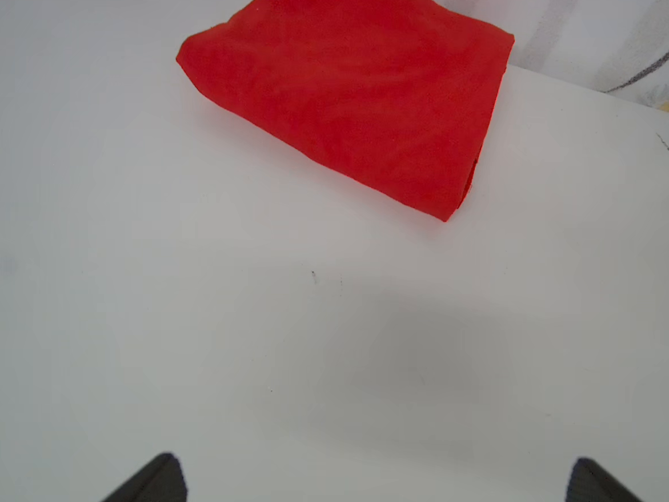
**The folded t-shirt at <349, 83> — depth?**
32.5 centimeters or so.

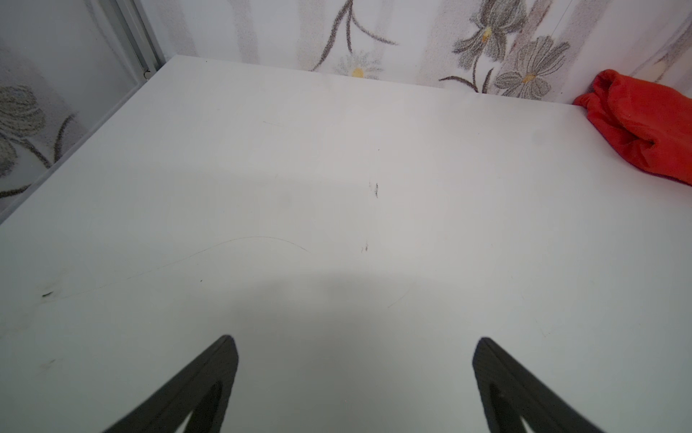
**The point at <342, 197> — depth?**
23.4 centimeters or so.

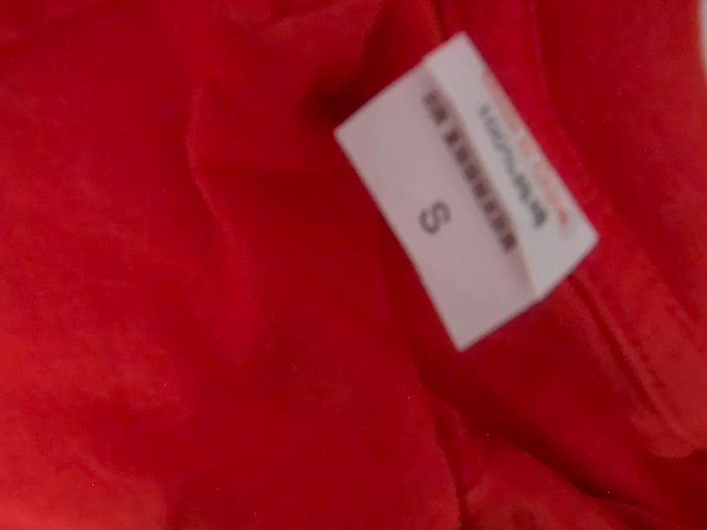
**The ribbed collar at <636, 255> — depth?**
8.4 centimeters or so.

